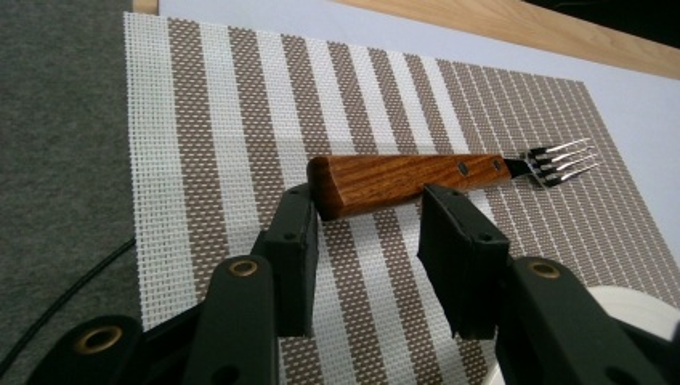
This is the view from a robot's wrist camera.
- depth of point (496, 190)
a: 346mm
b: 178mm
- b: 178mm
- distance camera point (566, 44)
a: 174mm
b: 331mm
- b: 331mm
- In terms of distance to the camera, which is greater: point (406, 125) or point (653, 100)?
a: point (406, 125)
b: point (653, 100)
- b: point (653, 100)
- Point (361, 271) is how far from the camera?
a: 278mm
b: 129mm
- b: 129mm
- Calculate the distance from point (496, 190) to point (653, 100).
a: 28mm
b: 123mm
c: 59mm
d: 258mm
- d: 258mm
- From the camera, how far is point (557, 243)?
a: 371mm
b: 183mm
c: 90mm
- b: 183mm
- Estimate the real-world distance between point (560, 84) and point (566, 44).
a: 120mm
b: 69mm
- a: 120mm
